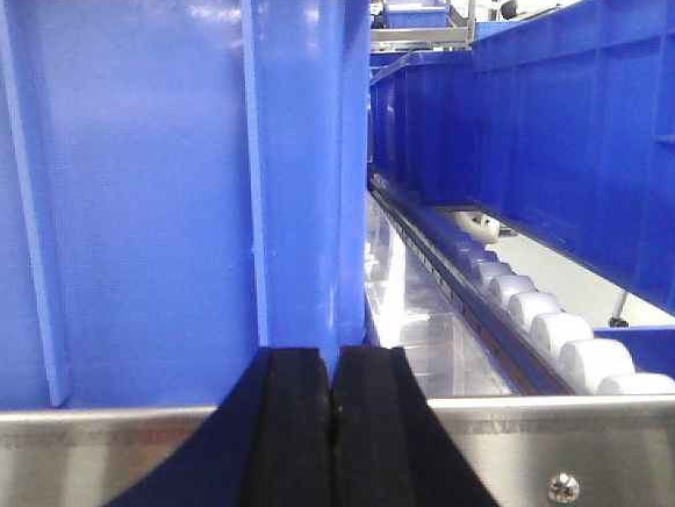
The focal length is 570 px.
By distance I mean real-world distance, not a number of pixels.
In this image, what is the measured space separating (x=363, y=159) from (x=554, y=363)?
169 millimetres

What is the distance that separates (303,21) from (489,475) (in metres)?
0.165

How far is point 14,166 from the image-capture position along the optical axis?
7.27 inches

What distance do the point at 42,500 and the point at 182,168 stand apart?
0.132 metres

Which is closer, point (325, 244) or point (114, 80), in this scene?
point (114, 80)

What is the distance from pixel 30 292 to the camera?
198mm

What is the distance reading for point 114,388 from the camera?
8.51 inches

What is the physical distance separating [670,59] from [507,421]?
0.606 ft

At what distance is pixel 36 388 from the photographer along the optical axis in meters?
0.211

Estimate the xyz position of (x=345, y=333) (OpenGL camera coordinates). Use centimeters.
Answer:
(0.3, -3.2, -23.8)

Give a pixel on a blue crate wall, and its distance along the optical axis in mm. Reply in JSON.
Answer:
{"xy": [136, 177], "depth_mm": 180}

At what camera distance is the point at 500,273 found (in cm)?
45.6

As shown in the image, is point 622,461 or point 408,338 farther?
point 408,338

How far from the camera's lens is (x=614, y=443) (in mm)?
210

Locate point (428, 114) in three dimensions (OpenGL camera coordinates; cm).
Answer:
(9.3, 14.3, -58.8)

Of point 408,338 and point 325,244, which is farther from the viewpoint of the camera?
point 408,338

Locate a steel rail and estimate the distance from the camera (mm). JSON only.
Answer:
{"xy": [614, 456], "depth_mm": 211}

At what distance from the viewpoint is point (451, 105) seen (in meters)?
0.578

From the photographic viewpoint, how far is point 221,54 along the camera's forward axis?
17.2 centimetres
